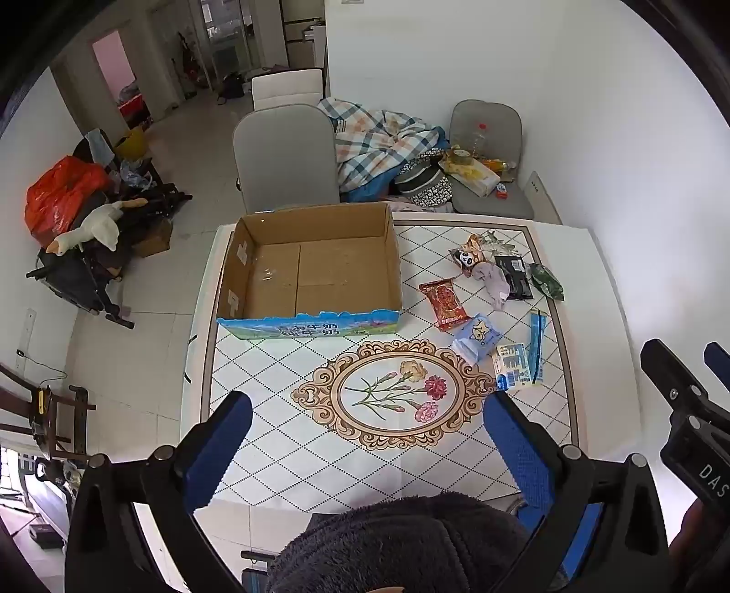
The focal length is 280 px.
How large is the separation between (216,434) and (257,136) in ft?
3.35

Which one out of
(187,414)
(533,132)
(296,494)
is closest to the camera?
(296,494)

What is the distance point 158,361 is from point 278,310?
4.003 feet

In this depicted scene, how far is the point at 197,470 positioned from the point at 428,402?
482 millimetres

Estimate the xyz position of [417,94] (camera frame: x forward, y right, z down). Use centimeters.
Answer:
(97.2, 22.8, -97.6)

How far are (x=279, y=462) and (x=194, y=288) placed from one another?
134.2 centimetres

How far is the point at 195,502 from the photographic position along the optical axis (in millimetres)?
57

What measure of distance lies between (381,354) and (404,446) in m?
0.18

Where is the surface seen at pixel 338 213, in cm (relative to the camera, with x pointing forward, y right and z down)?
(57.0, -6.1, -20.7)

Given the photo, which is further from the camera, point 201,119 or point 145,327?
point 201,119

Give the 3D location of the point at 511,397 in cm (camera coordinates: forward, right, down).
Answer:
(49.7, 29.4, 17.7)

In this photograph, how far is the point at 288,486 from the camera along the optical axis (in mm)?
429

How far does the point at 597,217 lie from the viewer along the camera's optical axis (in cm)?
68.2

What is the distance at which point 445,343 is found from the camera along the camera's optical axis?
546 mm

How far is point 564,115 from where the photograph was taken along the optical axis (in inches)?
28.00

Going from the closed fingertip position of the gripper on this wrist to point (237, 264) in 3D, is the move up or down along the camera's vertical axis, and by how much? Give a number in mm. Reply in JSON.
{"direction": "up", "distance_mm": 132}

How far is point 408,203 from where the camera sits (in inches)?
46.81

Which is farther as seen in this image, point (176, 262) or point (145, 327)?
point (176, 262)

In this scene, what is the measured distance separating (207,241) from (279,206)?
2.742 feet

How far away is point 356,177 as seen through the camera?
102.4 centimetres

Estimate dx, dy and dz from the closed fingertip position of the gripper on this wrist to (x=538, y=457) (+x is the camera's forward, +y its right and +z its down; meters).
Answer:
(-0.063, 0.054, 0.012)

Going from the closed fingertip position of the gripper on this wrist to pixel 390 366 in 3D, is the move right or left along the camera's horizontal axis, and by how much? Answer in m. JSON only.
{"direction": "right", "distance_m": 0.044}

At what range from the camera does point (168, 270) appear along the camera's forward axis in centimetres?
146.4

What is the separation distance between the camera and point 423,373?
1.710 ft

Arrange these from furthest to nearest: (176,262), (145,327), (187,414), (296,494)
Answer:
(176,262)
(145,327)
(187,414)
(296,494)

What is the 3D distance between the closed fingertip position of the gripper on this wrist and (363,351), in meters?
0.41

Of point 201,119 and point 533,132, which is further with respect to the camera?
point 201,119
